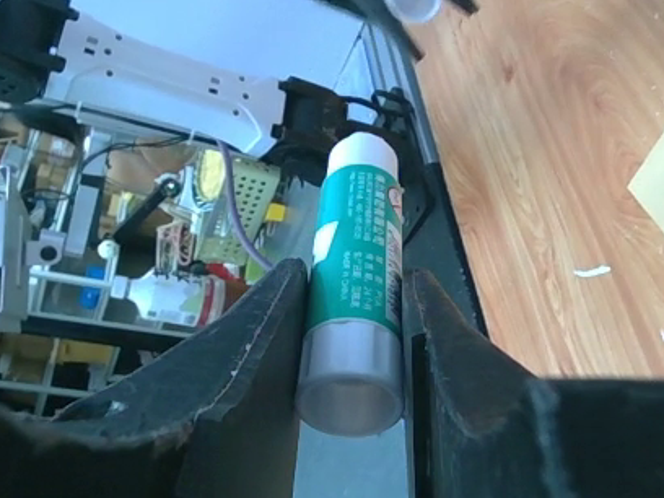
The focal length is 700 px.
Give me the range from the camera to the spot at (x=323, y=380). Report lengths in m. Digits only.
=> 0.119
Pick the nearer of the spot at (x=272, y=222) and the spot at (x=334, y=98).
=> spot at (x=334, y=98)
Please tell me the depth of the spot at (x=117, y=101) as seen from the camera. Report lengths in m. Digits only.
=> 0.583
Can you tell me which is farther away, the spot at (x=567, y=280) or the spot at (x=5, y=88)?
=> spot at (x=5, y=88)
